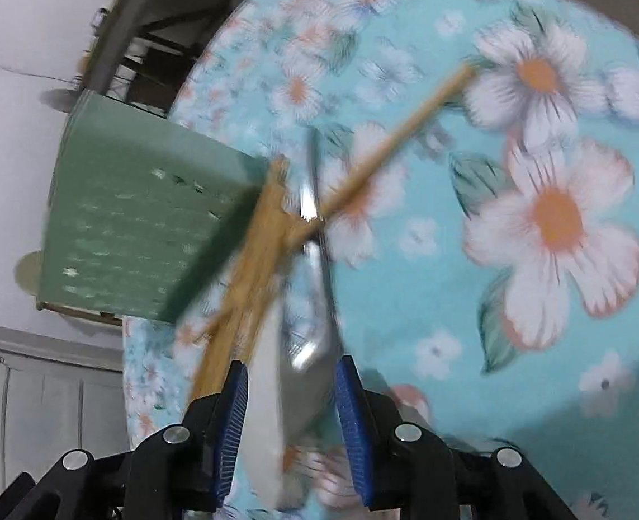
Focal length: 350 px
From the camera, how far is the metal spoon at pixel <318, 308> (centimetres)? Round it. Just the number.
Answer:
16
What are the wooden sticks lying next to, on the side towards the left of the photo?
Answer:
A green box-shaped container
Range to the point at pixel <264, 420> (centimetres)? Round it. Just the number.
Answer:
17
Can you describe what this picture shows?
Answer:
A gripper with blue-padded fingers reaches towards wooden sticks and a shiny metal utensil beside a green container on a blue flowered cloth.
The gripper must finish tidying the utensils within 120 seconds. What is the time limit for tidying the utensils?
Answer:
The time limit is 120 seconds.
